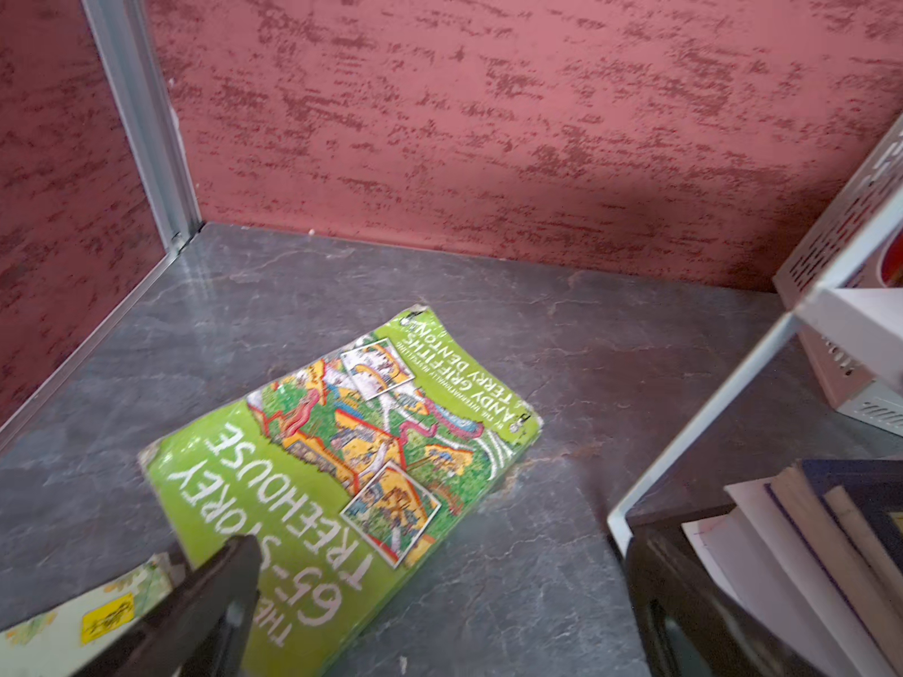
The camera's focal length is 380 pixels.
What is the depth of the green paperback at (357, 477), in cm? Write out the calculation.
Physical size ≈ 12.8 cm
Edge pixels: (300, 369), (409, 576)
Size in the image = √((409 - 300)² + (576 - 369)²) = 234 px
Depth = focal length × physical size / size in the image = 380 × 12.8 / 234 = 20.8 cm
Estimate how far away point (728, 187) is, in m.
0.458
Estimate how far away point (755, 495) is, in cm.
20.6
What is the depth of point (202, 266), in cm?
36.8
